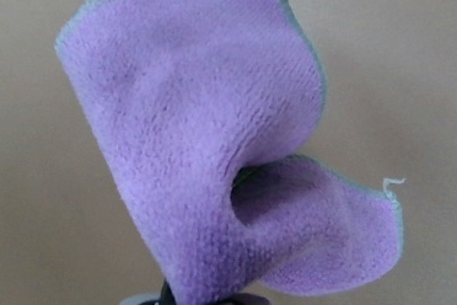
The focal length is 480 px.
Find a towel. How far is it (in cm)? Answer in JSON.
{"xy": [194, 71], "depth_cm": 15.8}
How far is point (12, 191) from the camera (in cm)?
51.6
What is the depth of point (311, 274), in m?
0.160
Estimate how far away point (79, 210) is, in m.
0.489
